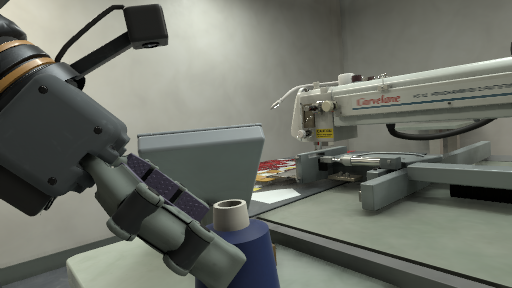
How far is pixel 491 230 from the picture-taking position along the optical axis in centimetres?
40.7

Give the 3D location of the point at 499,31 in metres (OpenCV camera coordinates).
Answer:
(2.493, -1.152, 3.206)

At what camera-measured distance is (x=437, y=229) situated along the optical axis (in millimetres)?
425

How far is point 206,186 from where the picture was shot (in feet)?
1.385

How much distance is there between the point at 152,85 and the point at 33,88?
2.807 meters

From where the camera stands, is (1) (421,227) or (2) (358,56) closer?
(1) (421,227)

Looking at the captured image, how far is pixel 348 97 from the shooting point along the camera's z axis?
79.7 centimetres

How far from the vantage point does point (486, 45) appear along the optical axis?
3.302 m

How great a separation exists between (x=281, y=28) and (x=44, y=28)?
97.40 inches

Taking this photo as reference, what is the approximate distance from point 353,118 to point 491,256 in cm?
50.0

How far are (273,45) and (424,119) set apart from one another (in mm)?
3269

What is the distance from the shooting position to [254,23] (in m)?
3.549

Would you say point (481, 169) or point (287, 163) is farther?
point (287, 163)

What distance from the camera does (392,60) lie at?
4.080 m

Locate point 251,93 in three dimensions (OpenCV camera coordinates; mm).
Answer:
(-51, -568, 3522)

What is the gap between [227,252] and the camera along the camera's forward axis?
16.4 centimetres

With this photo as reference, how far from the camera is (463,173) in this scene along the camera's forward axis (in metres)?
0.505

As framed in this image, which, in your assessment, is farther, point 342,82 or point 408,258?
point 342,82

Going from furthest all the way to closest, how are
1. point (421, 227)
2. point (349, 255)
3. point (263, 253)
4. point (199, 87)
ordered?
point (199, 87) → point (421, 227) → point (349, 255) → point (263, 253)

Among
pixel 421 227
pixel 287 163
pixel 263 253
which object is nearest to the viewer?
pixel 263 253

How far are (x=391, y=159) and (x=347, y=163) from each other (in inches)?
3.82

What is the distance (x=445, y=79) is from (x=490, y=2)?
140.45 inches

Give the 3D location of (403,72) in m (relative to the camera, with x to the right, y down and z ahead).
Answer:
(1.879, -0.911, 3.990)
